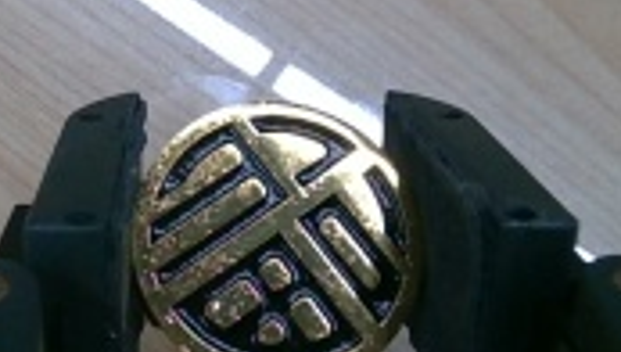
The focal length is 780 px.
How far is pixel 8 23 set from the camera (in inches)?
5.21

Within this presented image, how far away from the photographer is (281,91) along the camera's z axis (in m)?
0.139

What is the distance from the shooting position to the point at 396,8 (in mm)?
149

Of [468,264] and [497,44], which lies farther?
[497,44]

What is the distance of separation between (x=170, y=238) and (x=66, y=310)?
0.057 ft

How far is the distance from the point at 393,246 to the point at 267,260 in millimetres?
14

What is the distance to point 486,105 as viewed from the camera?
14.7cm

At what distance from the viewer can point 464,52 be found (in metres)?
0.149

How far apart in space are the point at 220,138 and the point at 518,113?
7.5 cm

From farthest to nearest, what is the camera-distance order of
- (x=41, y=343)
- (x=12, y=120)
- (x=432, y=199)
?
(x=12, y=120) → (x=432, y=199) → (x=41, y=343)

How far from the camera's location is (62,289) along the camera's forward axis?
0.234 ft

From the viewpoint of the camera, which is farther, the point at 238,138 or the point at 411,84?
the point at 411,84

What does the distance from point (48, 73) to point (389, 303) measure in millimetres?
76

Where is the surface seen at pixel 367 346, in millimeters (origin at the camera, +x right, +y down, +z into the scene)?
(6, 18, 87)

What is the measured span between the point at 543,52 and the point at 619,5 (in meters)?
0.020

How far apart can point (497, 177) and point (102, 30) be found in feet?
0.266

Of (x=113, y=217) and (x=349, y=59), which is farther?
(x=349, y=59)

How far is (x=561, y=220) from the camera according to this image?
0.251 feet

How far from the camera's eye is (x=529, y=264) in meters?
0.077

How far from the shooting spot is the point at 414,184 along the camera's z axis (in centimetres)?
9.3

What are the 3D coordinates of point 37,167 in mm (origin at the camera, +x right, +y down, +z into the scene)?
(-46, -1, 127)

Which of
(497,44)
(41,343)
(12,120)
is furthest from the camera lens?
(497,44)

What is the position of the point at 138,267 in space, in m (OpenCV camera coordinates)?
(-0.019, 0.010, 0.085)
